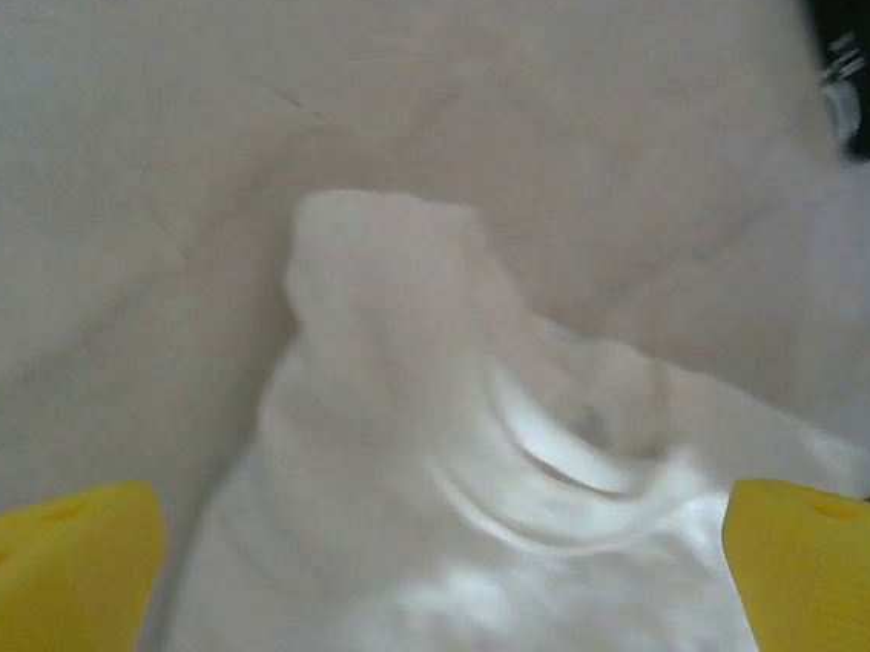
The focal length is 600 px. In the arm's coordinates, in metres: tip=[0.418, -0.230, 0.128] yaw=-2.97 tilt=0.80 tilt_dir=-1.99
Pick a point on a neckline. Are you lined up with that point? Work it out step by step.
Neckline: at (570, 445)
Spot straight below the gripper: (265, 457)
Offset right in the picture: about 0.102 m
Offset up in the picture: about 0.001 m
Picture right, in the arm's axes = (cos(yaw), sin(yaw)) = (cos(-2.97), sin(-2.97)) = (-0.985, -0.171)
Picture up, in the arm's axes = (-sin(yaw), cos(yaw)) = (0.171, -0.985)
Move = offset right * picture right + offset up * picture up = 0.102 * (-0.985, -0.171) + 0.001 * (0.171, -0.985) = (-0.100, -0.018) m
New position = tip + move = (0.418, -0.230) + (-0.100, -0.018) = (0.318, -0.248) m
Length of the move = sqrt((-0.100)^2 + (-0.018)^2) = 0.102 m
Lined up (within 0.02 m)? 0.102 >= 0.02, so no
